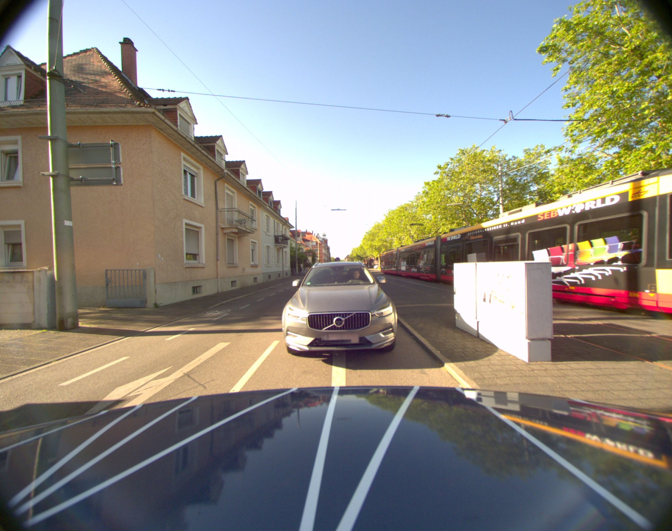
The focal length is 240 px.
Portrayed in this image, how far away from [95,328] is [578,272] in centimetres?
1375

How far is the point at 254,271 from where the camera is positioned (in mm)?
20237

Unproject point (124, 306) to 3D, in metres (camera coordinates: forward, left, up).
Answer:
(8.90, 8.04, -1.43)

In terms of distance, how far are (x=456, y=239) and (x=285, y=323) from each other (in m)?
12.6

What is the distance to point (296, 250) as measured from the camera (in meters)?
38.8

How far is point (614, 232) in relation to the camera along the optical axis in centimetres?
788

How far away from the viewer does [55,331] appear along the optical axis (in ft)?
18.9

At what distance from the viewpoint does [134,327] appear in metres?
6.98

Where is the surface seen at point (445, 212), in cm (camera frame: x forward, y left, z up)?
(2683, -1231, 626)

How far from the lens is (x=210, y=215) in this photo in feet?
43.7

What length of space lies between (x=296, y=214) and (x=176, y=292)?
29.9m

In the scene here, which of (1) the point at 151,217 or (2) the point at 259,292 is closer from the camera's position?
(1) the point at 151,217

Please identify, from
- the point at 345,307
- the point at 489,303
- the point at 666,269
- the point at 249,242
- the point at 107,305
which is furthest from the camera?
the point at 249,242

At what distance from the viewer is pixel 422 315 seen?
7.17 meters

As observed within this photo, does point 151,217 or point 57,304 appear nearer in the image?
point 57,304

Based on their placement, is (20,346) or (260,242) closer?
(20,346)

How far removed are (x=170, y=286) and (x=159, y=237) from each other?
2.09 m

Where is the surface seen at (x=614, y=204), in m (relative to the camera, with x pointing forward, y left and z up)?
(5.85, -6.85, 1.58)

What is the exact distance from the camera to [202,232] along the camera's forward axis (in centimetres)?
1256

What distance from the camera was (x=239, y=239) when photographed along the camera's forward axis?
17.2 meters

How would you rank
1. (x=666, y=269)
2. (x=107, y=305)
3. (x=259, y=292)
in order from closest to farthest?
(x=666, y=269), (x=107, y=305), (x=259, y=292)

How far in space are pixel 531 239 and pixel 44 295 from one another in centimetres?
1425

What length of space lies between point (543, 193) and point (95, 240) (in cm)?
3423
